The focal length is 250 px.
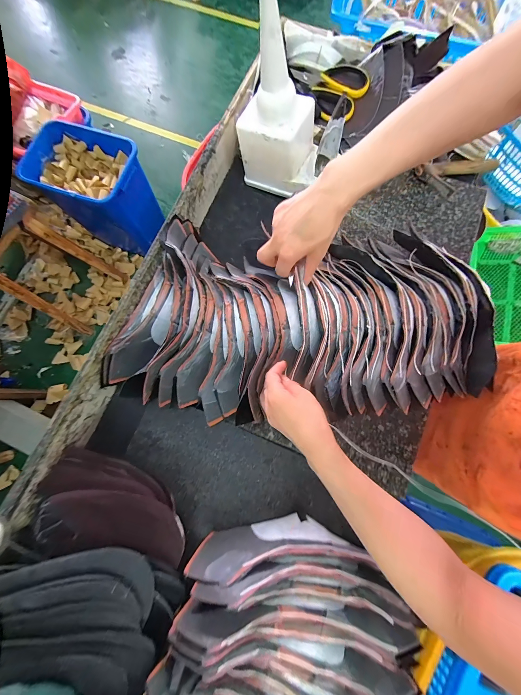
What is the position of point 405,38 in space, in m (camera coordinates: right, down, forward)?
(0.280, -0.597, 0.481)

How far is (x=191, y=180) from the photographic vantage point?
461mm

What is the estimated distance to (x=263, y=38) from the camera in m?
0.350

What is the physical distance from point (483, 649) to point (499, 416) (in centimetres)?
29.4

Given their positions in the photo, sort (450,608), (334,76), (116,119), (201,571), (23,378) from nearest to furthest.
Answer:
1. (450,608)
2. (201,571)
3. (334,76)
4. (23,378)
5. (116,119)

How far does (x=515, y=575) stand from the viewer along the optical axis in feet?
1.787

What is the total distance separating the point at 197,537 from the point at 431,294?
554mm

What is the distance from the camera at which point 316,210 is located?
28.7 cm

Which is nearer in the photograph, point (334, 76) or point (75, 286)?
point (334, 76)

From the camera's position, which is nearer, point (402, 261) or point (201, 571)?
point (201, 571)

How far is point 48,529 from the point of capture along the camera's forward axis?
0.371 m

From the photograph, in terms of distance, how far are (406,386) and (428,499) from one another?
100.8 cm

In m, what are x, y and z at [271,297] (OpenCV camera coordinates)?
(0.017, -0.080, 0.401)

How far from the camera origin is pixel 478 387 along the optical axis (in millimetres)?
418

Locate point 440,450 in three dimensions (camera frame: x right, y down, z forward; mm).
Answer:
(367, 210, 509)

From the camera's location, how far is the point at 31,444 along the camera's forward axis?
3.171 ft

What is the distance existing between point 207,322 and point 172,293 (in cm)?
7.9

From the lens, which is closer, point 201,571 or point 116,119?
point 201,571

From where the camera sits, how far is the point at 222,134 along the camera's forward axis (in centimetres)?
48.1

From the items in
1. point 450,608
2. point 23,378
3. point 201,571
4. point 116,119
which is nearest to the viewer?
point 450,608

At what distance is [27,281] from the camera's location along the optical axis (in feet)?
4.334

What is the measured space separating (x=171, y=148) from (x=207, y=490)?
1.812 m

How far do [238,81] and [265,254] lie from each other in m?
1.984
